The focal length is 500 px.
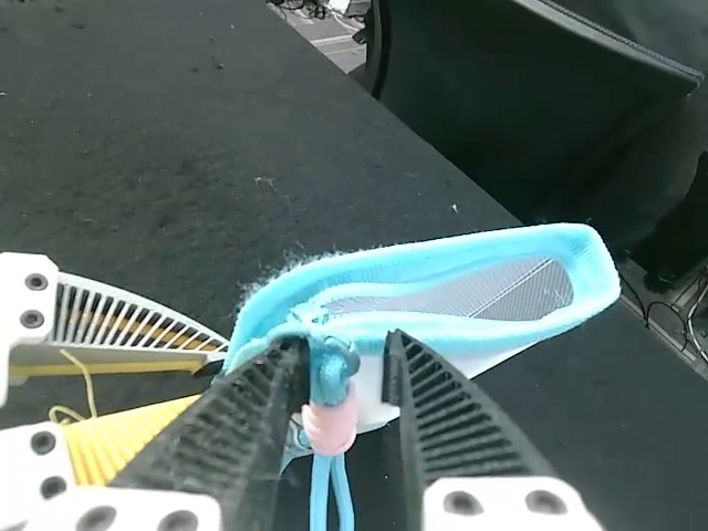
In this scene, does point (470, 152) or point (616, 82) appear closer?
point (616, 82)

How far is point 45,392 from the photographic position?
29.1cm

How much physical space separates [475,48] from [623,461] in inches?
17.91

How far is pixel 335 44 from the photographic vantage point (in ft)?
6.004

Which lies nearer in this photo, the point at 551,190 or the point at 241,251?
the point at 241,251

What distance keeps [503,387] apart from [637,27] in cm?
39.8

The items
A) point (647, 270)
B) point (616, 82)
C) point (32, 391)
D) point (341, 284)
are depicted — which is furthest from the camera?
point (647, 270)

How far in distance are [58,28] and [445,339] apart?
51.0 cm

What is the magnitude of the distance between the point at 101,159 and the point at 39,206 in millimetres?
62

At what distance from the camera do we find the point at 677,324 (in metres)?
1.265

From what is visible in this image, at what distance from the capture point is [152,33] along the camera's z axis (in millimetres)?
510

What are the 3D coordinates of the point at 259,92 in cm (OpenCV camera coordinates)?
(-8.7, -16.7, 49.8)

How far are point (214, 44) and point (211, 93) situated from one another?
79 mm

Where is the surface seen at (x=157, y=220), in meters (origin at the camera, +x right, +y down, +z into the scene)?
(-0.144, -0.030, 0.380)

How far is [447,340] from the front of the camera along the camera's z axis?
158 millimetres

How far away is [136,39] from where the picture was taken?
50.0 cm

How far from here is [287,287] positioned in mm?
150

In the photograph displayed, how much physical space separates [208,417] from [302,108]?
44.3 cm

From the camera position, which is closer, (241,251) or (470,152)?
(241,251)

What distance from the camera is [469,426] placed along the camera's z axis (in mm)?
95

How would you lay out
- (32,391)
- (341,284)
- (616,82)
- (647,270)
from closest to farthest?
1. (341,284)
2. (32,391)
3. (616,82)
4. (647,270)

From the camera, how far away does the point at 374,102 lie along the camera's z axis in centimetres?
53.3

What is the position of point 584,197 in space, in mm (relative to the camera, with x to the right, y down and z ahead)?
(313, -84, 665)
